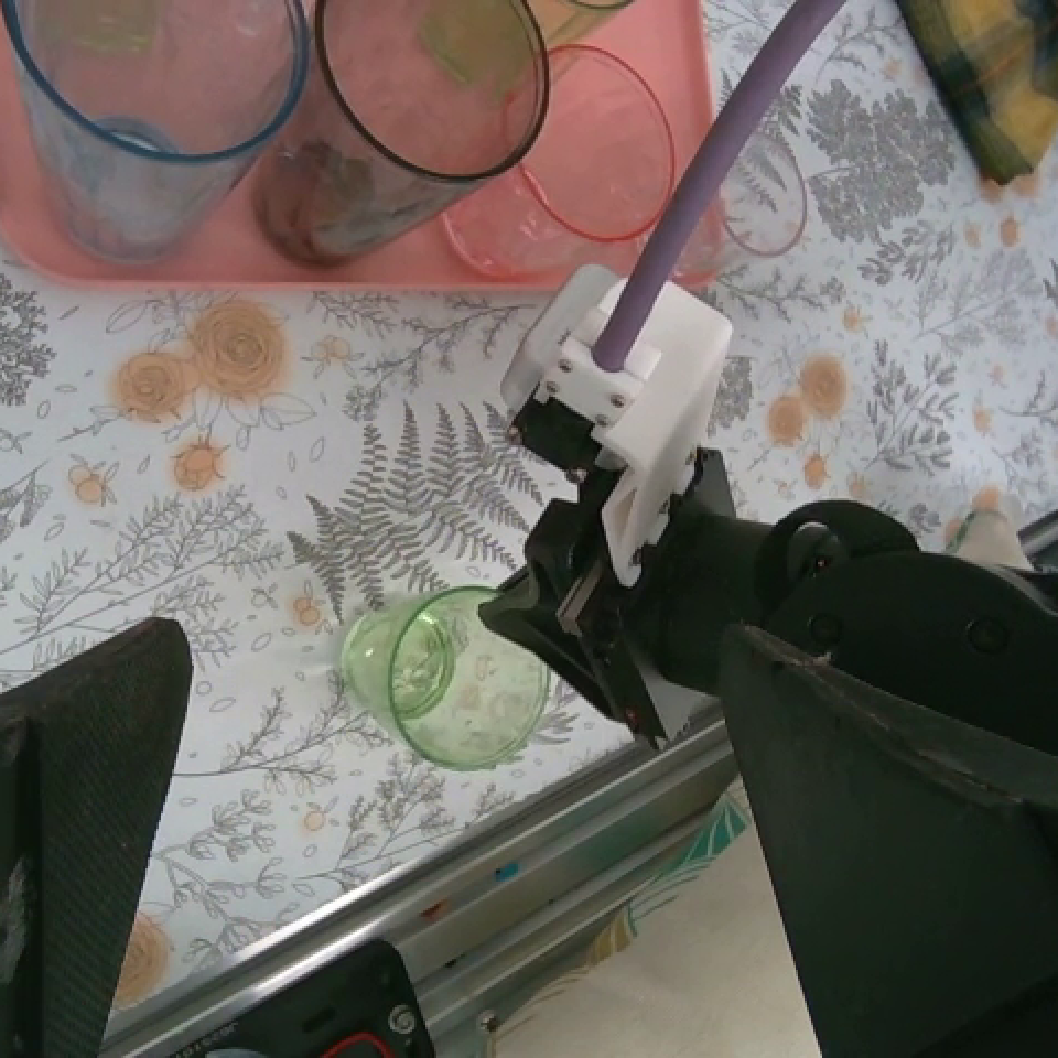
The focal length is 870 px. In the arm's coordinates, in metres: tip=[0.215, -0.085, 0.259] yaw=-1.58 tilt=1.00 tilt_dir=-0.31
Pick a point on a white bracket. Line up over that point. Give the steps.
White bracket: at (640, 382)
Spot straight below the gripper: (215, 606)
Error right in the image: about 0.061 m
Error up in the image: about 0.058 m
Image right, in the arm's axes = (cos(yaw), sin(yaw)) = (cos(-1.58), sin(-1.58)) = (-0.009, -1.000)
Image up, in the arm's axes = (-sin(yaw), cos(yaw)) = (1.000, -0.009)
Move = error right * image right + error up * image up = 0.061 * (-0.009, -1.000) + 0.058 * (1.000, -0.009) = (0.057, -0.062) m
New position = tip + move = (0.215, -0.085) + (0.057, -0.062) = (0.272, -0.147) m
Distance to move = sqrt(0.057^2 + (-0.062)^2) = 0.084 m
Lined up before moving (within 0.02 m)? 0.084 >= 0.02, so no
